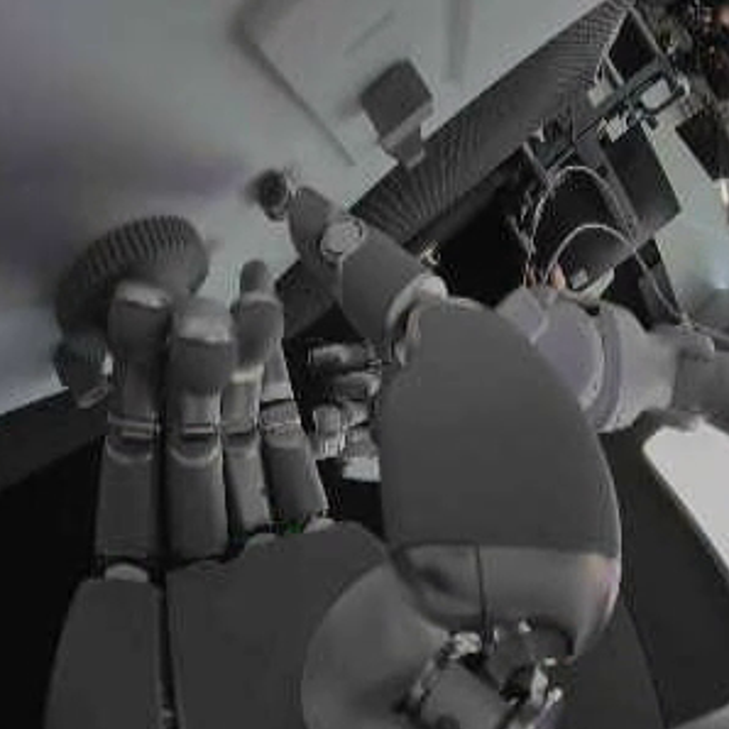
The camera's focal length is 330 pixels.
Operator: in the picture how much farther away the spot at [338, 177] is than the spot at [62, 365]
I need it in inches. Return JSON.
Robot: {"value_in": 2.9}
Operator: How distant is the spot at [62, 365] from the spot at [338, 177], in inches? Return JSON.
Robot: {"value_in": 6.0}
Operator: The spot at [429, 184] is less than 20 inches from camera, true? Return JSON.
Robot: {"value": true}
